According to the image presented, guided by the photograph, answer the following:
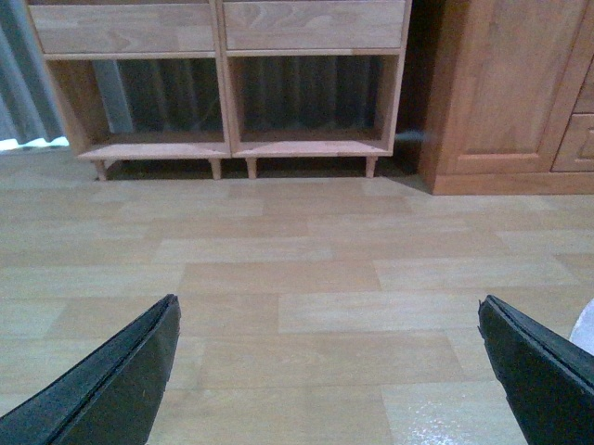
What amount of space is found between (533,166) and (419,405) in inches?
40.08

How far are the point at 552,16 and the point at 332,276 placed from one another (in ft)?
3.133

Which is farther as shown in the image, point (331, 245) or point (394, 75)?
point (394, 75)

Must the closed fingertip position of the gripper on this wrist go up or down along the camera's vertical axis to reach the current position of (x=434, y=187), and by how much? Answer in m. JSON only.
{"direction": "up", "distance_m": 0.162}

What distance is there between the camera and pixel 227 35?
1.148 m

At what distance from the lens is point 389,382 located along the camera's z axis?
67.3 cm

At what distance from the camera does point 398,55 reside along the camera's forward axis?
47.94 inches

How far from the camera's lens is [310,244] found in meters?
1.038

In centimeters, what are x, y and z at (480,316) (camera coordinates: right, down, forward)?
(5.1, 2.5, 10.2)

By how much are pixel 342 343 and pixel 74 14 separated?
121.0 centimetres

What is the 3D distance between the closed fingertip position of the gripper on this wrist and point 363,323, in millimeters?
735

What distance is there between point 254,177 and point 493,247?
2.795 ft

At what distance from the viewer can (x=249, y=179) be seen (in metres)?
1.406

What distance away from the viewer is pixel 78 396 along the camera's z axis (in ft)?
0.214

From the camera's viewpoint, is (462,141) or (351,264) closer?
(351,264)

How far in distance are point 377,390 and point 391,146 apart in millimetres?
994

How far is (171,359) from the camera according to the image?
0.095 m

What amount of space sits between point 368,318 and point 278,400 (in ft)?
0.886

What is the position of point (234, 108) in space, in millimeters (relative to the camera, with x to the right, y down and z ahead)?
(-227, -431, 1335)

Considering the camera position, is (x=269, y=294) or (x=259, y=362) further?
(x=269, y=294)

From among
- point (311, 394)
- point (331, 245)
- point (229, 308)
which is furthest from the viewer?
point (331, 245)

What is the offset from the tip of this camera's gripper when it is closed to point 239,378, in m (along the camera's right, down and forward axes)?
(-0.114, 0.259, 0.583)

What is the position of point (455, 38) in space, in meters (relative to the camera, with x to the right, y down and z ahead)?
(0.466, -0.556, 1.078)

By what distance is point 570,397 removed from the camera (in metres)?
0.071

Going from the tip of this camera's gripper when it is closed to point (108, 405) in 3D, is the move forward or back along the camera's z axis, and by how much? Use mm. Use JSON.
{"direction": "back", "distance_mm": 31}

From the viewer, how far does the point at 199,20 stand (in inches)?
43.93

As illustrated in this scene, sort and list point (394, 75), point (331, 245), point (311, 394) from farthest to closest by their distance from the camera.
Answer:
point (394, 75) > point (331, 245) > point (311, 394)
